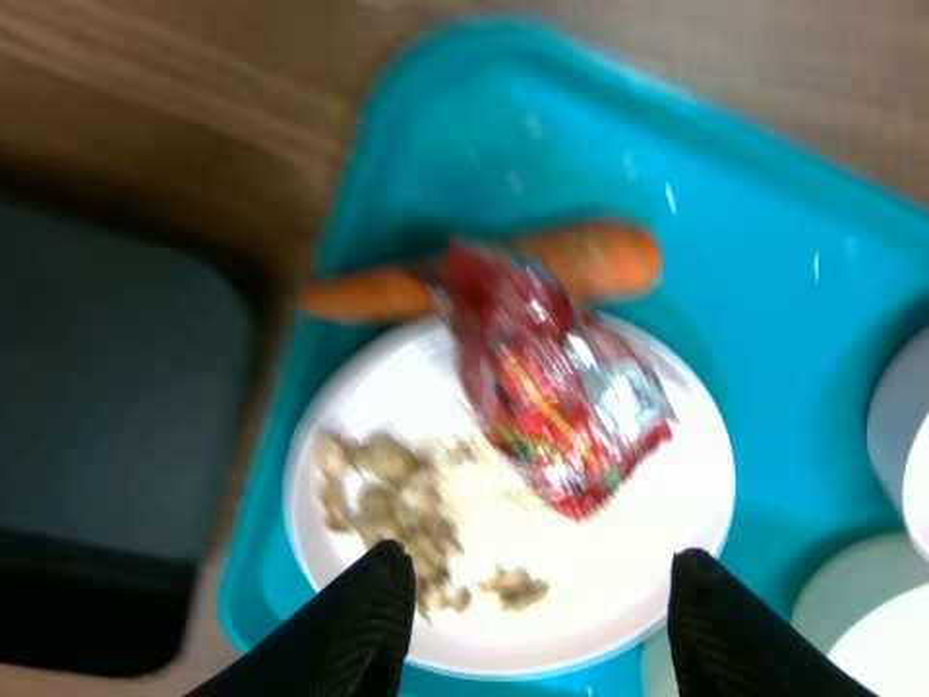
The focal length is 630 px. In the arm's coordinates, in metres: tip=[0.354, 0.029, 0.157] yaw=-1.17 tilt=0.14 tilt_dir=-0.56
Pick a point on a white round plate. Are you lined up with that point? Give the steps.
White round plate: pixel (693, 494)
Where the gripper would land: (503, 341)
Offset right in the image ≈ 0.086 m
Offset up in the image ≈ -0.094 m
Image right, in the arm's axes = (cos(yaw), sin(yaw)) = (cos(-1.17), sin(-1.17)) = (0.390, -0.921)
Image up, in the arm's axes = (-sin(yaw), cos(yaw)) = (0.921, 0.390)
Move = offset right · image right + offset up · image up = 0.086 · (0.390, -0.921) + (-0.094) · (0.921, 0.390) = (-0.053, -0.116) m
New position = tip + move = (0.354, 0.029) + (-0.053, -0.116) = (0.301, -0.087) m
Length of the move = √((-0.053)² + (-0.116)²) = 0.128 m
Lined up (within 0.02 m)? 0.128 ≥ 0.02, so no
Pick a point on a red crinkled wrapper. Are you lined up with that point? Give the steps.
Red crinkled wrapper: pixel (552, 378)
Where the gripper would land: (503, 341)
Offset right in the image ≈ 0.016 m
Offset up in the image ≈ -0.012 m
Image right, in the arm's axes = (cos(yaw), sin(yaw)) = (cos(-1.17), sin(-1.17)) = (0.390, -0.921)
Image up, in the arm's axes = (-sin(yaw), cos(yaw)) = (0.921, 0.390)
Move = offset right · image right + offset up · image up = 0.016 · (0.390, -0.921) + (-0.012) · (0.921, 0.390) = (-0.005, -0.019) m
New position = tip + move = (0.354, 0.029) + (-0.005, -0.019) = (0.349, 0.010) m
Length of the move = √((-0.005)² + (-0.019)²) = 0.01965 m
Lined up (within 0.02 m)? 0.01965 < 0.02, so yes
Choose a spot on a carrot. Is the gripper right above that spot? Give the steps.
Carrot: pixel (599, 250)
Where the gripper would land: (503, 341)
Offset right in the image ≈ 0.034 m
Offset up in the image ≈ 0.019 m
Image right, in the arm's axes = (cos(yaw), sin(yaw)) = (cos(-1.17), sin(-1.17)) = (0.390, -0.921)
Image up, in the arm's axes = (-sin(yaw), cos(yaw)) = (0.921, 0.390)
Move = offset right · image right + offset up · image up = 0.034 · (0.390, -0.921) + 0.019 · (0.921, 0.390) = (0.031, -0.024) m
New position = tip + move = (0.354, 0.029) + (0.031, -0.024) = (0.385, 0.005) m
Length of the move = √(0.031² + (-0.024)²) = 0.039 m
Lined up (within 0.02 m)? 0.039 ≥ 0.02, so no
